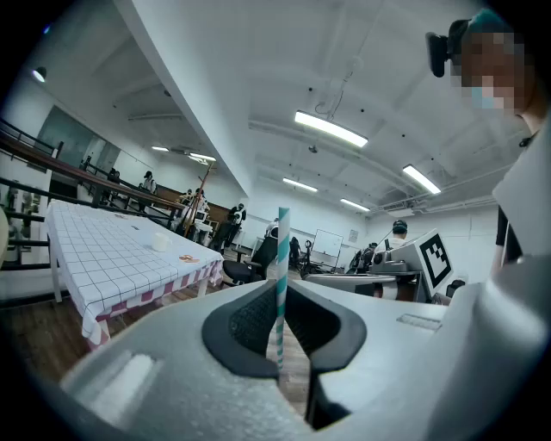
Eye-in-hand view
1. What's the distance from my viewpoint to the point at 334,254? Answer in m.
5.00
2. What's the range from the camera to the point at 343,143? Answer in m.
2.64
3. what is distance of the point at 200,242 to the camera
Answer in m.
2.07
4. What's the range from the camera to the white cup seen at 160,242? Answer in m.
0.58
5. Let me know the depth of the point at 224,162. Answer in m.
2.49
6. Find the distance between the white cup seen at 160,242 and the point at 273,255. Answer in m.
1.43
